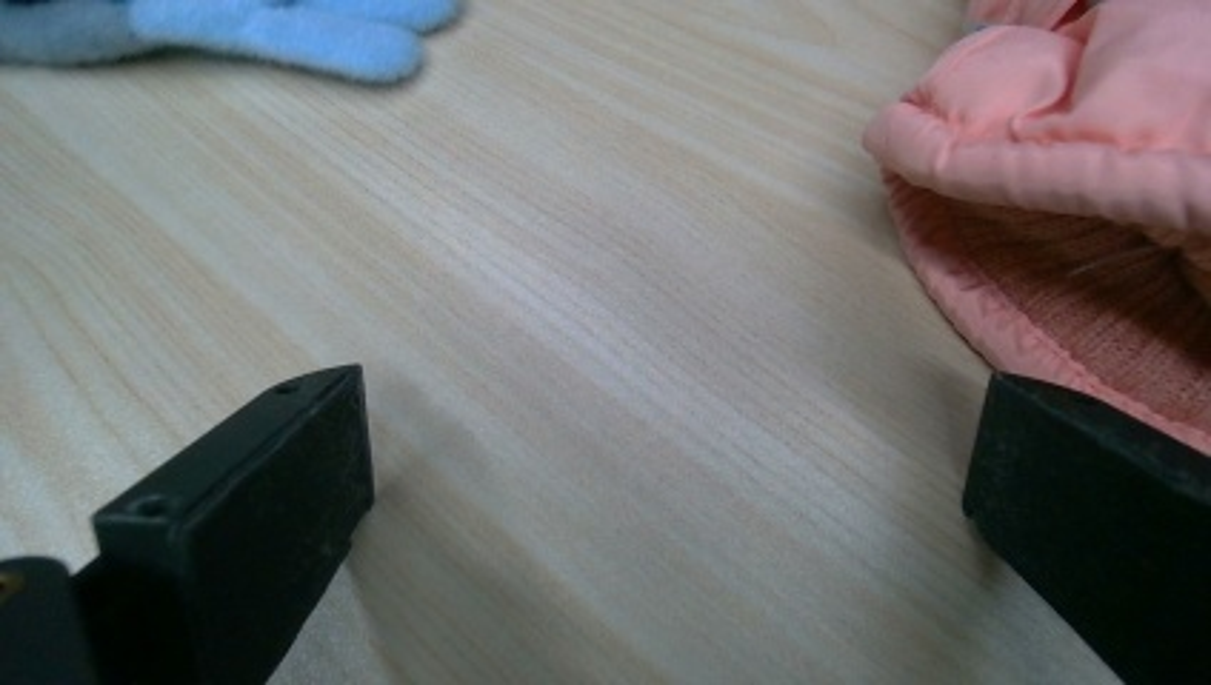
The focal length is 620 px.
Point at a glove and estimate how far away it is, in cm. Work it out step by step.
Pixel: (349, 38)
Edge pixels: (149, 41), (418, 41)
Span in the image = 418 - 149 = 269 px
True span ≈ 5.9 cm
Depth = focal length × true span / span in the image = 620 × 5.9 / 269 = 13.6 cm
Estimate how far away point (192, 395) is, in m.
0.105
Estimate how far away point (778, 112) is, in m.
0.135
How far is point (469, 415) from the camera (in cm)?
10.3
